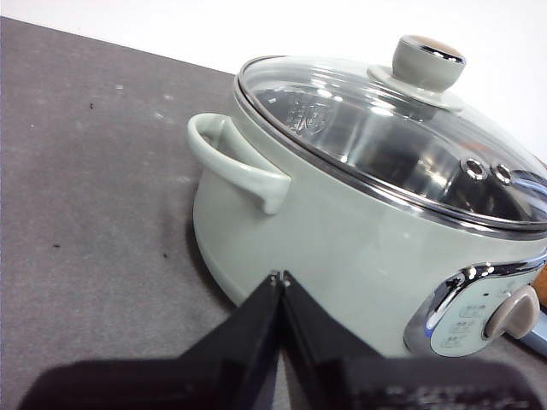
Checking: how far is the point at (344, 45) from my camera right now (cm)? 77.8cm
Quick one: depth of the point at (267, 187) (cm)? 20.1cm
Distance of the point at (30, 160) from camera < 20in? Yes
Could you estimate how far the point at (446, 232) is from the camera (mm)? 192mm
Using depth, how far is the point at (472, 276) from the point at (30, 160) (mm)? 358mm
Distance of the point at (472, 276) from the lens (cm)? 20.7cm
